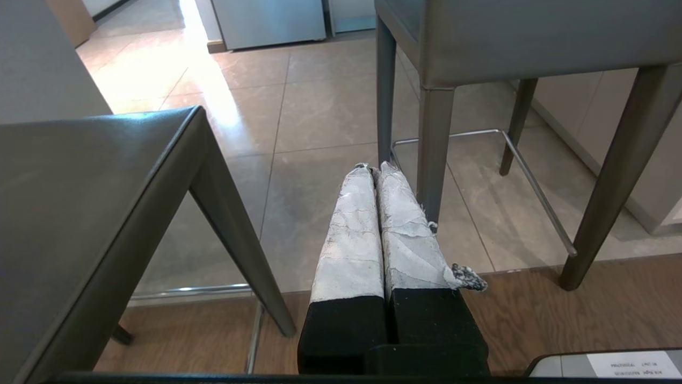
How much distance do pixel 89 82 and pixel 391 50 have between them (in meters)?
0.957

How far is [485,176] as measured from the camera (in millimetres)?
1129

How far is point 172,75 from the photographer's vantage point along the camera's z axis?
2.008 meters

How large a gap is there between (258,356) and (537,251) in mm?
734

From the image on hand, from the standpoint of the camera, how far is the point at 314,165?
1.250 metres

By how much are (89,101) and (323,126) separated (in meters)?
0.799

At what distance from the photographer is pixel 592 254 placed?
71.5 cm

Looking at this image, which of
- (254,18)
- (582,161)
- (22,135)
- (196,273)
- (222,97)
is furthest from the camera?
(254,18)

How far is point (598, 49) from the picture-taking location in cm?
44.1

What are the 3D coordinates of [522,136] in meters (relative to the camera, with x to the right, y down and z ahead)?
(0.662, -0.203, 1.268)

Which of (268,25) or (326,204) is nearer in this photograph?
(326,204)

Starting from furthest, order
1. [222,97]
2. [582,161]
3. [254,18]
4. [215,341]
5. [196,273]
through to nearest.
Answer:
[254,18], [222,97], [582,161], [196,273], [215,341]

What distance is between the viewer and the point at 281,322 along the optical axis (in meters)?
0.719

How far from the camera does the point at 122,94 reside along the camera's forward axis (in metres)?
1.872

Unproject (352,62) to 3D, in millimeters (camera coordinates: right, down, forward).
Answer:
(59, -694, 1884)

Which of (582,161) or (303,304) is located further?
(582,161)

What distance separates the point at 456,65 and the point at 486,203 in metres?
0.684

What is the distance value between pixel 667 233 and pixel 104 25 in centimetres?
386.6

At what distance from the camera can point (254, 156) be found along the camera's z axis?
133.0 cm

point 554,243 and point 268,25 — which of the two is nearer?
point 554,243

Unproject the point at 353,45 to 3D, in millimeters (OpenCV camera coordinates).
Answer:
(71, -859, 2065)

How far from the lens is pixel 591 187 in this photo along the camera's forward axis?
3.424 ft

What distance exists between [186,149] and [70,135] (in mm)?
138
